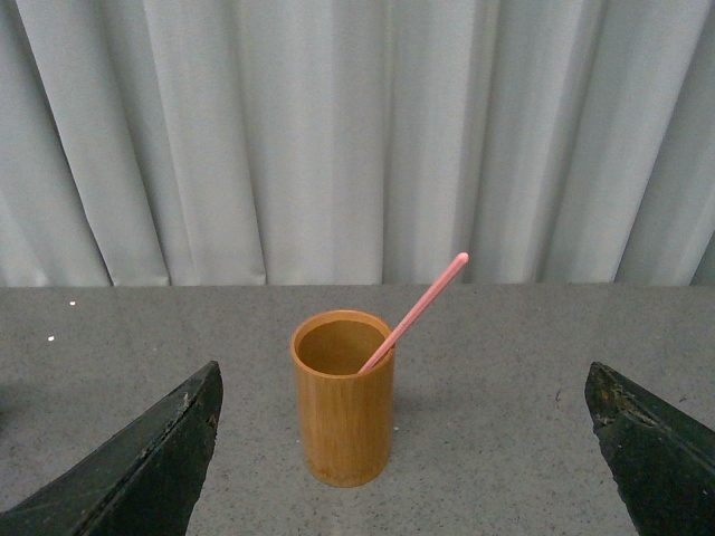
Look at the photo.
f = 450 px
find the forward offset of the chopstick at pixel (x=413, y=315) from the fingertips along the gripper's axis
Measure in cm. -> 18.2 cm
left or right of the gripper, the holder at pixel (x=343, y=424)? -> Left
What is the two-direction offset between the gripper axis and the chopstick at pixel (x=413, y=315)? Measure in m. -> 0.031 m right / 0.113 m down
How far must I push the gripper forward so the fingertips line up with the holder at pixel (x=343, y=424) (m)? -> 0.158 m
